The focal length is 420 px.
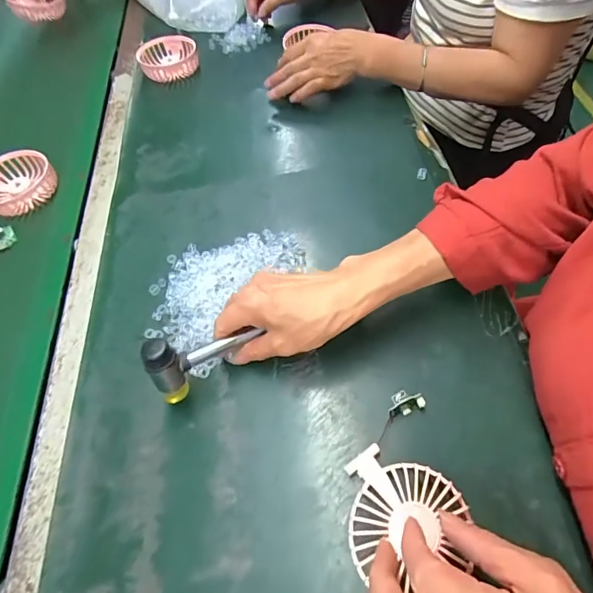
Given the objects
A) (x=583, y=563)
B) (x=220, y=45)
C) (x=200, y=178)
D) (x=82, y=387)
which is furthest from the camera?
(x=220, y=45)

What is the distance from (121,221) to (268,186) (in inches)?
6.83

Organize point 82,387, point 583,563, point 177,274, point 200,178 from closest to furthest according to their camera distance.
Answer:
point 583,563 → point 82,387 → point 177,274 → point 200,178

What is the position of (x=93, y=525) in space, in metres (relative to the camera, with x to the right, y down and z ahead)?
(-0.149, 0.169, 0.353)

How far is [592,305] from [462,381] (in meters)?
0.13

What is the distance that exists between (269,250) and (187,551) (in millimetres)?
263

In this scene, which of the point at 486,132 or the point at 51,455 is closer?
the point at 51,455

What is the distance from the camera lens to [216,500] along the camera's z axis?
1.147 feet

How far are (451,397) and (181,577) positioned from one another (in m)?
0.24

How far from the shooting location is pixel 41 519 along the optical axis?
368mm

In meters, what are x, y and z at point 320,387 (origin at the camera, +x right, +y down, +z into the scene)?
(0.023, 0.079, 0.379)

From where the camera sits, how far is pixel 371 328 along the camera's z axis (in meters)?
0.40

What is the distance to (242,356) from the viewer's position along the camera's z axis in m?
0.38

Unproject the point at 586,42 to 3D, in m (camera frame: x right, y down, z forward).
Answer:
(0.426, -0.373, 0.538)

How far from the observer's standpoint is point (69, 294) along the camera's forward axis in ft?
1.54

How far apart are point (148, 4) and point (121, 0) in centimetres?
11.1

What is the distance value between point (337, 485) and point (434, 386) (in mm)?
113

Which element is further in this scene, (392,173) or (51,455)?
(392,173)

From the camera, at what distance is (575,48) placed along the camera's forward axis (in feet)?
1.75

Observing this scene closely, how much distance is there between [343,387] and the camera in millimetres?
377

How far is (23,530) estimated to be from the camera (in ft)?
1.19

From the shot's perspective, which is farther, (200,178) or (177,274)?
(200,178)

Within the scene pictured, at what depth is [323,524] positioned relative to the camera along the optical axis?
1.086 ft
